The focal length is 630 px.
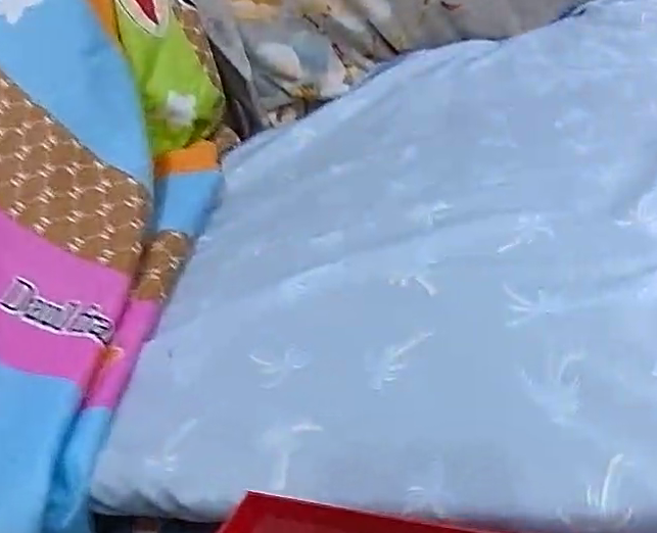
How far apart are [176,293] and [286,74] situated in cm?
60.4

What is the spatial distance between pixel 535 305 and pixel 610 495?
0.152m

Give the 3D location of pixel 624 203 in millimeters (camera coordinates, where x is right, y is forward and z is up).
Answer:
(220, 442, 56)

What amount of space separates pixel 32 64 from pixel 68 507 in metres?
0.477

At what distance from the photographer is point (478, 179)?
1.831 feet

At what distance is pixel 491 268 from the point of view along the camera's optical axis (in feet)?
1.385

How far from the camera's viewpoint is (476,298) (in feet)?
1.308

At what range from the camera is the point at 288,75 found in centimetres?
105.6

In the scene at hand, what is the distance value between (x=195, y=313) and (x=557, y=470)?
342 mm

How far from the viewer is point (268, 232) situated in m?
0.613

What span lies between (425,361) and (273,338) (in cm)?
12.3

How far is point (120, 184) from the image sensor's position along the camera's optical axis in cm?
61.9

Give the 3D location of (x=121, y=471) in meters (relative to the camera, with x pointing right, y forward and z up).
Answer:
(-0.139, 0.385, -0.128)

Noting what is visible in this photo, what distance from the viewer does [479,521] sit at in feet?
0.853

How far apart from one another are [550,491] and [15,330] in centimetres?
43.8

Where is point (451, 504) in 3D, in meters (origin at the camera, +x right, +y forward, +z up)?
(0.056, 0.270, -0.108)

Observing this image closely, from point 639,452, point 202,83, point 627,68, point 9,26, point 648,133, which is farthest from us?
point 202,83

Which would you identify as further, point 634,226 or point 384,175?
point 384,175

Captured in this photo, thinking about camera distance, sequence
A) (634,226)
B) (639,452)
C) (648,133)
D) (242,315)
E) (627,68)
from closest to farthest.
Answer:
(639,452)
(634,226)
(242,315)
(648,133)
(627,68)

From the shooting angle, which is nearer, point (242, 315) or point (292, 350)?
point (292, 350)

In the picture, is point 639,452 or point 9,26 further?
point 9,26

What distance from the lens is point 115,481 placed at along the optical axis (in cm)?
38.1

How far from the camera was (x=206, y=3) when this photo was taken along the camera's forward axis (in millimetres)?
889
